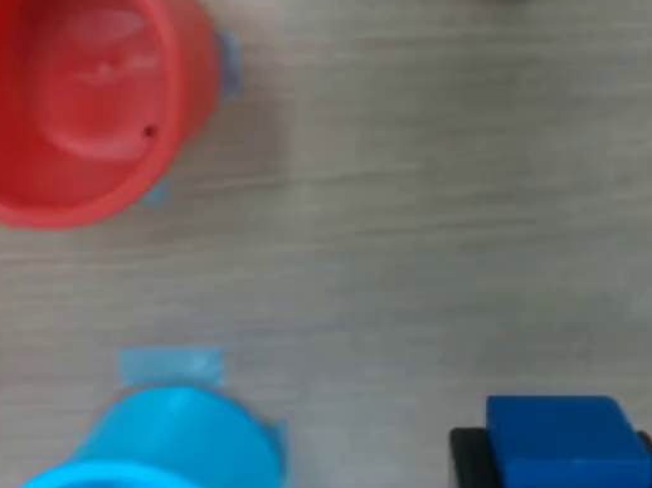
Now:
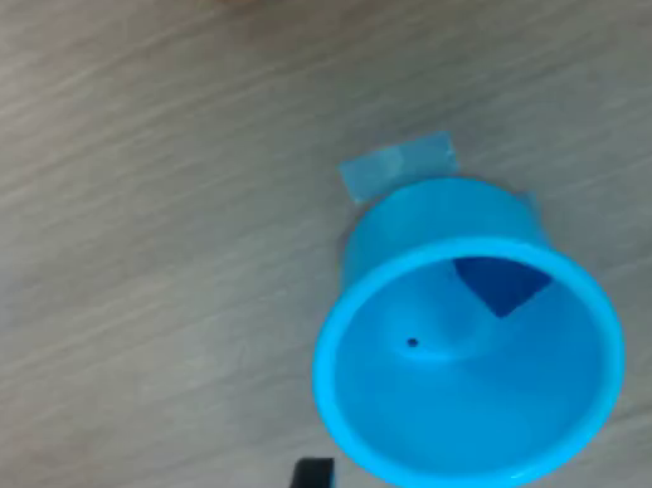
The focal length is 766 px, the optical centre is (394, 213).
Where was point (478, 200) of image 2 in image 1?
[209, 428]
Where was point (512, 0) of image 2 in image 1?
[296, 266]
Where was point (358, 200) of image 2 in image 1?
[123, 386]
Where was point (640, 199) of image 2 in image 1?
[371, 464]
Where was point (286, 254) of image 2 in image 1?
[46, 413]
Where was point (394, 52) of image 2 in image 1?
[188, 275]
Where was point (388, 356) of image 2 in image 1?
out of view
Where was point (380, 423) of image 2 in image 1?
out of view
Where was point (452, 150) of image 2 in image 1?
[217, 370]
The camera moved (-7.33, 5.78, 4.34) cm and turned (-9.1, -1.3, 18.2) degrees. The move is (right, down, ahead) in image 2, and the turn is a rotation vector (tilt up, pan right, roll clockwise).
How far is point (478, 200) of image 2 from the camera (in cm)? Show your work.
Match in image 1: (209, 428)
Lens distortion: small
With the camera's turn undone = (209, 428) rotated by (9.1, 1.3, -18.2) degrees = (288, 345)
Parallax in x = 288 - 478 = -190 px
Pixels from centre = 288 - 394 = -106 px
Depth = (focal length * move right - pixels from centre * move ahead) / parallax = (766 * (-7.33) - (-106) * 4.34) / (-190) = (-5614.78 - (-460.04)) / (-190) = -5154.74 / (-190) = 27.1 cm
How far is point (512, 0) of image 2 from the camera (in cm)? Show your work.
Match in image 1: (296, 266)
Lens distortion: small
With the camera's turn undone = (296, 266) rotated by (9.1, 1.3, -18.2) degrees = (316, 171)
Parallax in x = 316 - 512 = -196 px
Pixels from centre = 316 - 394 = -78 px
Depth = (focal length * move right - pixels from centre * move ahead) / parallax = (766 * (-7.33) - (-78) * 4.34) / (-196) = (-5614.78 - (-338.52)) / (-196) = -5276.26 / (-196) = 26.9 cm
